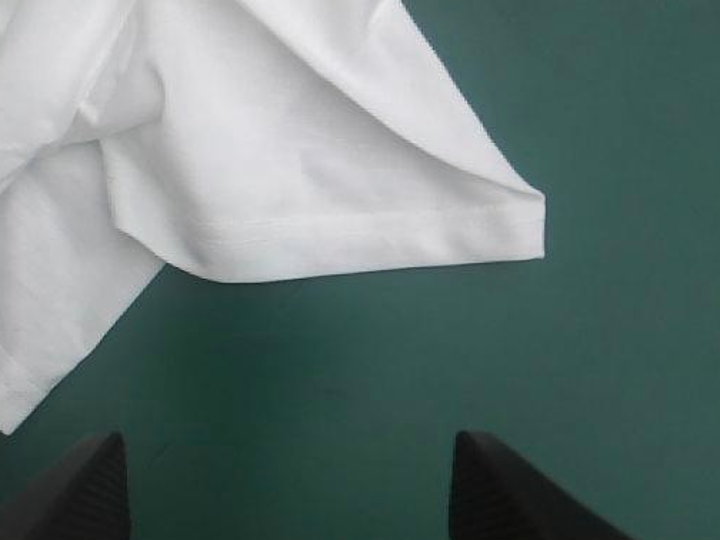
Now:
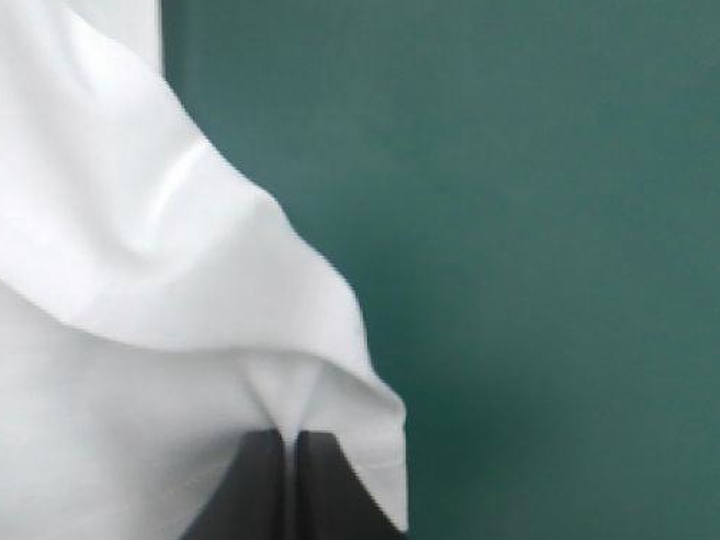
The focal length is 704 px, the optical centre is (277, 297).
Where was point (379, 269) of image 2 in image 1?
[491, 93]
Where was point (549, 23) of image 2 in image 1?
out of view
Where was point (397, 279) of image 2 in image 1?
[501, 102]
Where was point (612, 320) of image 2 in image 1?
[624, 149]
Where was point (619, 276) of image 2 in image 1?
[633, 121]
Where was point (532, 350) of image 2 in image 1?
[574, 162]
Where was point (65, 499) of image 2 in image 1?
[290, 198]
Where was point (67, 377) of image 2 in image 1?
[302, 118]
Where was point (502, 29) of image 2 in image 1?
out of view
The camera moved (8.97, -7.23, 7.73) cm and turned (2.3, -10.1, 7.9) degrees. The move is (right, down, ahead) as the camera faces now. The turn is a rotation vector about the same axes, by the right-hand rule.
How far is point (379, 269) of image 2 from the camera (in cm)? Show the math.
In image 1: (491, 93)
Lens distortion: small
Without the rotation = (491, 93) rotated by (-2.3, 10.1, -7.9) degrees = (601, 73)
Shift in x = 601 - 379 = 222 px
Pixels from centre = 601 - 277 = 324 px
Depth = (focal length * move right - pixels from centre * move ahead) / shift = (704 * 8.97 - 324 * 7.73) / 222 = (6314.88 - 2504.52) / 222 = 3810.36 / 222 = 17.2 cm
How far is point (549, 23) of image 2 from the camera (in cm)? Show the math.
In image 1: out of view, so can't triangulate
Depth: about 16.4 cm
